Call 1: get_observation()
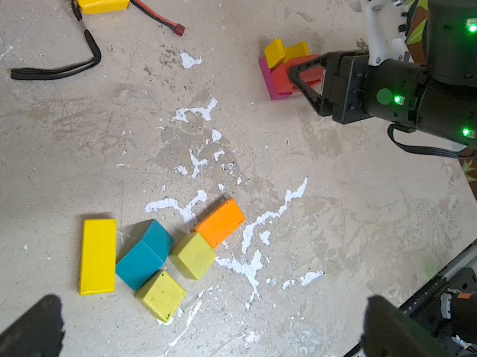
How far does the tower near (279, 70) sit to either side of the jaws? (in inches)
right 3.7
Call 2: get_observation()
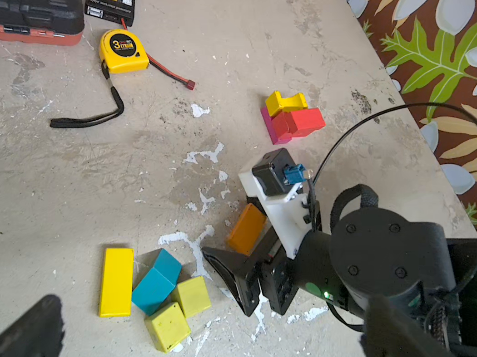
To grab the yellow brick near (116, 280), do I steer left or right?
left
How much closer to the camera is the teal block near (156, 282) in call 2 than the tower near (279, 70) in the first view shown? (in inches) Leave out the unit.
4.2
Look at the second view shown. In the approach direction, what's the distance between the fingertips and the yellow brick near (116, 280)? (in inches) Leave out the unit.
5.9
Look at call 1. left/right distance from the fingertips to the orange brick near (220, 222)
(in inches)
right 0.4
